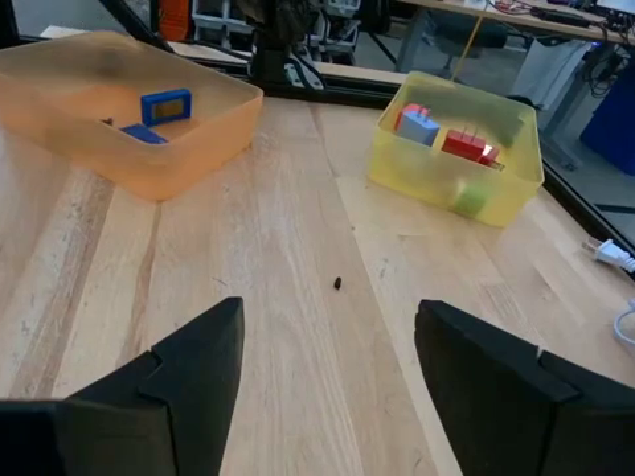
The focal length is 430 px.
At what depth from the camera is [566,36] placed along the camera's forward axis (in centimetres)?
232.3

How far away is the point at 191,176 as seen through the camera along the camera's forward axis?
0.422 meters

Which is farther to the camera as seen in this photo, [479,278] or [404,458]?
[479,278]

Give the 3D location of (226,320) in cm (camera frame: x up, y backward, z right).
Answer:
(-1.7, -8.7, -1.9)

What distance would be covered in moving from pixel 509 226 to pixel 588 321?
135 millimetres

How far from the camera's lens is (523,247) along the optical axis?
0.474 m

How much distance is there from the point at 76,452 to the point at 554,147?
346.6 cm

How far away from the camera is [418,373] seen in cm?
31.8

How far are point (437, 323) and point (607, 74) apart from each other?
140.73 inches

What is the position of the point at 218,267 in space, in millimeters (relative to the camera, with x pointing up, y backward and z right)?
(-25, -354, -83)

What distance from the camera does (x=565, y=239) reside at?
504 millimetres

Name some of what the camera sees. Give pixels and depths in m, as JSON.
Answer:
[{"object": "white plug", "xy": [614, 254], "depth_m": 0.468}]

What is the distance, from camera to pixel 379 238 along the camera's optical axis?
1.416ft

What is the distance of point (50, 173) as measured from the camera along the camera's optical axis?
39.7 cm

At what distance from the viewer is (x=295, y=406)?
277mm

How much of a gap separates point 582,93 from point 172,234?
334.7 centimetres

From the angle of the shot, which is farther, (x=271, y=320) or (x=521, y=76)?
(x=521, y=76)

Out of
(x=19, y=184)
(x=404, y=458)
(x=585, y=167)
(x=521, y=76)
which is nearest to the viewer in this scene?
(x=404, y=458)
